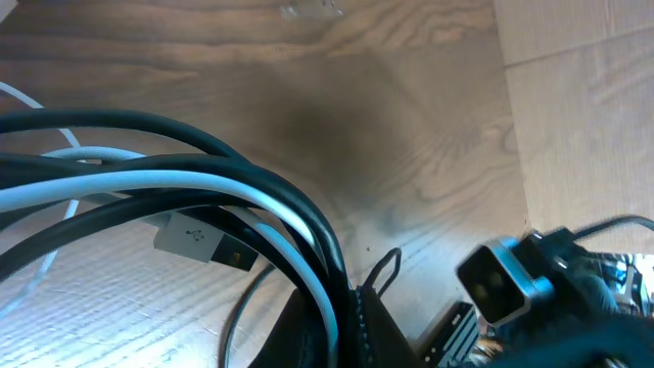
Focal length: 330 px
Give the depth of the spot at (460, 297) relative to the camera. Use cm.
51.5 cm
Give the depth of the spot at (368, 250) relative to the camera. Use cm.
37.2 cm
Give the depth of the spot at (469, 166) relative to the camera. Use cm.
55.2 cm
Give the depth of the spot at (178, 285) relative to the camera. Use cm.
23.4 cm
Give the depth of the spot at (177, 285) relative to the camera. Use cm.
23.3 cm
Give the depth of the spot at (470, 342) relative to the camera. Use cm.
48.7 cm
